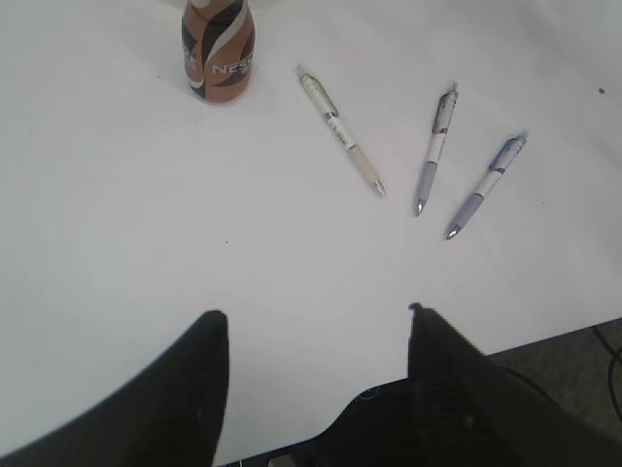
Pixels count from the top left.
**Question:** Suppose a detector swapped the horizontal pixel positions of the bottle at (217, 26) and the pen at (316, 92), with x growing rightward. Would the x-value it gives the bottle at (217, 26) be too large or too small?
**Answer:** too large

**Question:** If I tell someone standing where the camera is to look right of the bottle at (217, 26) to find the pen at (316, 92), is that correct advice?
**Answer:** yes

